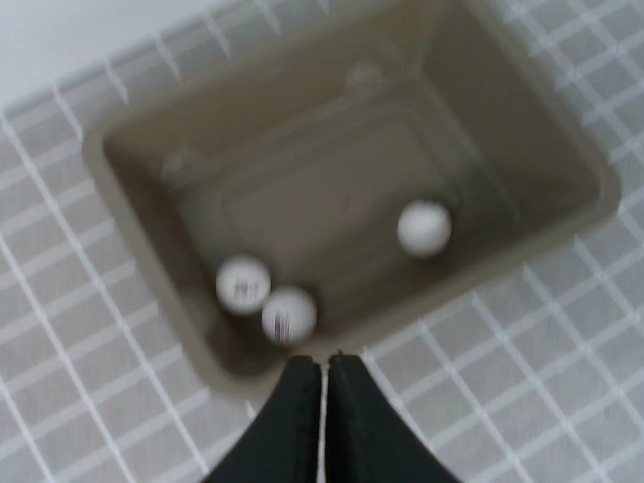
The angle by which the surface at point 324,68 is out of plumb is 5°.
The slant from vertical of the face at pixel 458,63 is 5°.
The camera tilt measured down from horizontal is 74°.
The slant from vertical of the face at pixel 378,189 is 89°.
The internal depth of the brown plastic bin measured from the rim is 93 millimetres.
